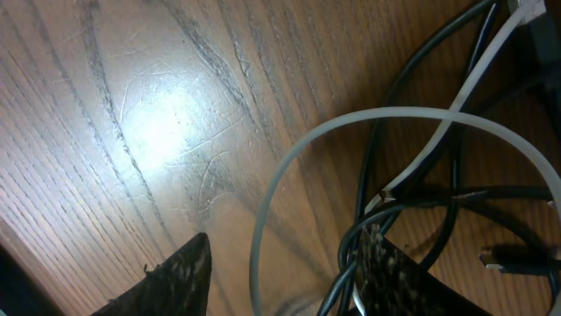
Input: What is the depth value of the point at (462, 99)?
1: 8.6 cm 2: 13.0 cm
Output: 2
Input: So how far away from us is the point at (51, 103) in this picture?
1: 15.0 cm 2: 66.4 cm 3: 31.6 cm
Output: 1
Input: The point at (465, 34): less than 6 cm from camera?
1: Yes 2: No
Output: 2
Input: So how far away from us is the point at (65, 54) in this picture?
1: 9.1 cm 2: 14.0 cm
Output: 2
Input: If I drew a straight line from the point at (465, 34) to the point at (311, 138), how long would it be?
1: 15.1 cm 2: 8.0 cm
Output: 2
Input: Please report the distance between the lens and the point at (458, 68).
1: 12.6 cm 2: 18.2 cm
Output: 1
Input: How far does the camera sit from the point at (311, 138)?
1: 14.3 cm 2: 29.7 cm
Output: 1
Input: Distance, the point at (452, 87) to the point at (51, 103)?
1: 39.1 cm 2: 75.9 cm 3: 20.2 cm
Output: 3
